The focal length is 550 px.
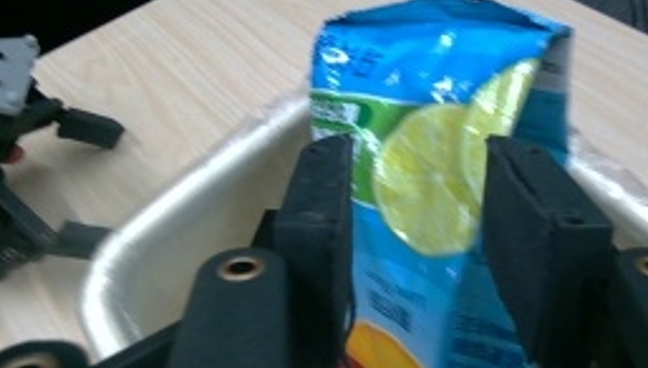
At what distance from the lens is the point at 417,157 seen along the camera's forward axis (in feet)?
0.485

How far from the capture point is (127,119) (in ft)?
1.399

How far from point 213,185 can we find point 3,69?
0.532 feet

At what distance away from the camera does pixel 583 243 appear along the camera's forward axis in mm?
71

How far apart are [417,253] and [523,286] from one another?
0.068 m

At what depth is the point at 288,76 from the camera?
0.435 m

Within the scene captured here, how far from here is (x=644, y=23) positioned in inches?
51.67

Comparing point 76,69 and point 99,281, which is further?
point 76,69

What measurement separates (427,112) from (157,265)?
0.115 meters

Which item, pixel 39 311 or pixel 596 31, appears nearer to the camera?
pixel 39 311

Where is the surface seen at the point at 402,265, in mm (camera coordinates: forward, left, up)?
(153, -22, -23)

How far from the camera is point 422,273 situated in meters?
0.149

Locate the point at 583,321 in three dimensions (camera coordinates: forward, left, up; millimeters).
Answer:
(75, -36, -19)

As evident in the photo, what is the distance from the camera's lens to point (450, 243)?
144mm

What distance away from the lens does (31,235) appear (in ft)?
1.013

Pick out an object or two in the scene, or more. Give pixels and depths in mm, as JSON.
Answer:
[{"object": "chip bag", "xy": [432, 207], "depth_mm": 146}]

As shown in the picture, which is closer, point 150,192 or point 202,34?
point 150,192

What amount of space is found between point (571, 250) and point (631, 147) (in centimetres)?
34.8
